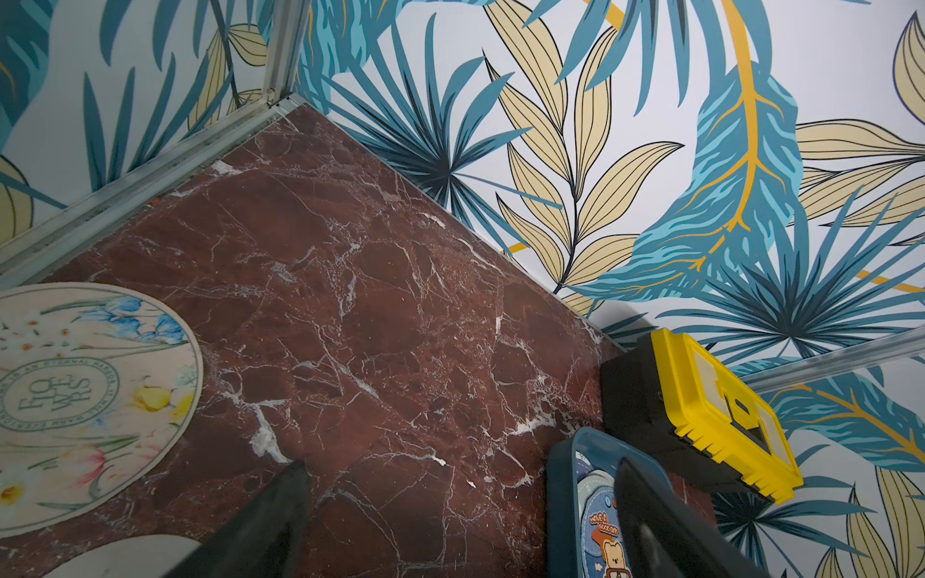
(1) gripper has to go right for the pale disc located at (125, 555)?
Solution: nope
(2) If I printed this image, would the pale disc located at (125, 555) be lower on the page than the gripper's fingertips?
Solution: yep
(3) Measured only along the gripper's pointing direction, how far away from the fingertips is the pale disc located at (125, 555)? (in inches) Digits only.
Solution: 2.6
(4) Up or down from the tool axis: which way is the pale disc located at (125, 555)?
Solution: down
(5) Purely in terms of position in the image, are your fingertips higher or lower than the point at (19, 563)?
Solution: higher
